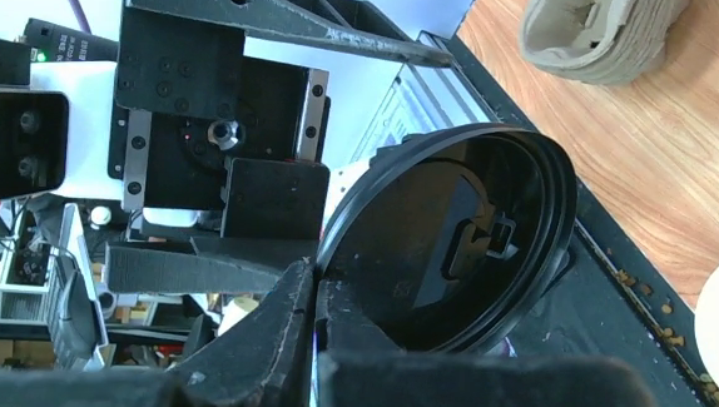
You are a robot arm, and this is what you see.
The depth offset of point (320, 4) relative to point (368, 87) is -55.9 centimeters.
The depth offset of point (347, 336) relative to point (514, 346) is -41.5 centimeters.
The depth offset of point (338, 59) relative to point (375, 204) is 58.6 centimeters.
